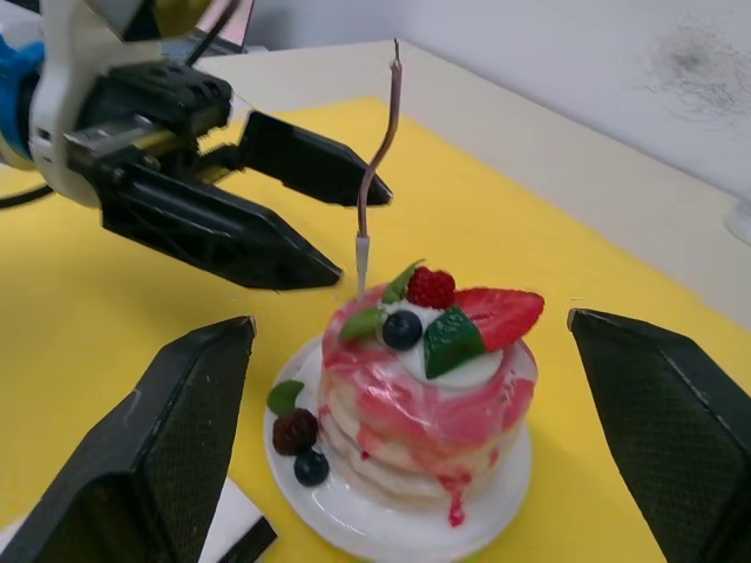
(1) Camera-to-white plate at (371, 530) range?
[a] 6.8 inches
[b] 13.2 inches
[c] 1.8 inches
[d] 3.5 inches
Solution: a
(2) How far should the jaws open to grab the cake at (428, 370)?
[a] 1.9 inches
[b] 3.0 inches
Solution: b
